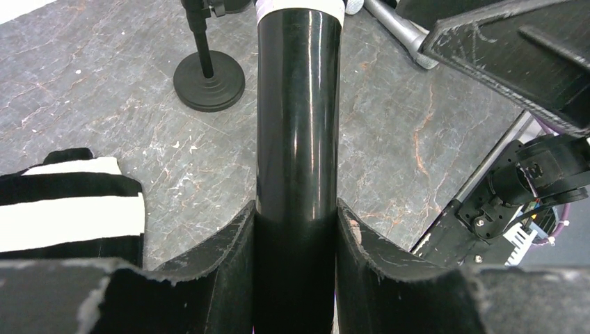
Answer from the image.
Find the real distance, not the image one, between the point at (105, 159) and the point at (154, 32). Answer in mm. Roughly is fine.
253 mm
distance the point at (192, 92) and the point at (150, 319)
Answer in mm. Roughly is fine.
465 mm
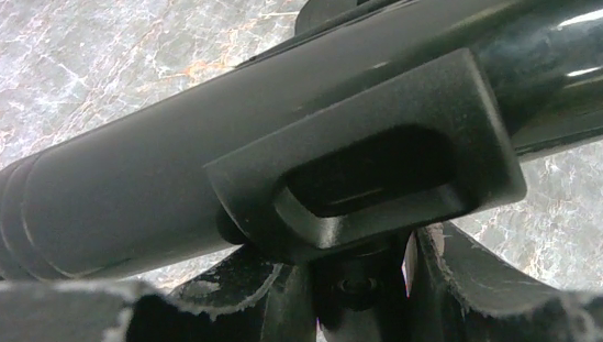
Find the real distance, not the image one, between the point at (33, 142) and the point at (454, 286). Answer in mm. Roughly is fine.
345 mm
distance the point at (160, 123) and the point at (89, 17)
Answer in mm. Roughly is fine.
365 mm
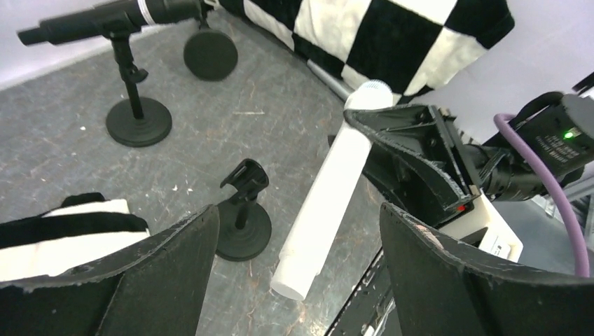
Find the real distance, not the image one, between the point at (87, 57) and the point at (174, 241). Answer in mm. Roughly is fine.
711 mm
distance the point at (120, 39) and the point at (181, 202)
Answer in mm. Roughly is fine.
264 mm
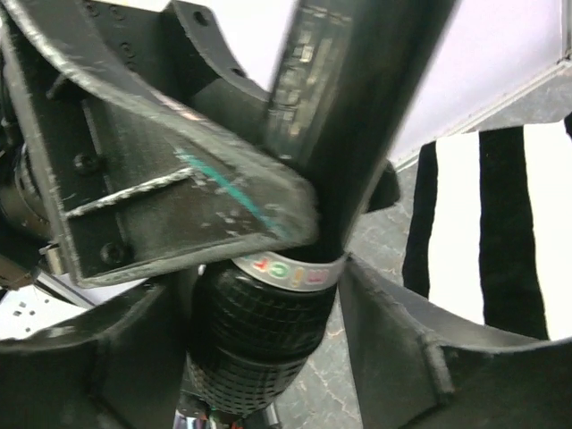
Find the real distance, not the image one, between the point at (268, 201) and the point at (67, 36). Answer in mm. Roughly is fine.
79 mm
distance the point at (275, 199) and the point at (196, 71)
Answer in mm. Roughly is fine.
88 mm
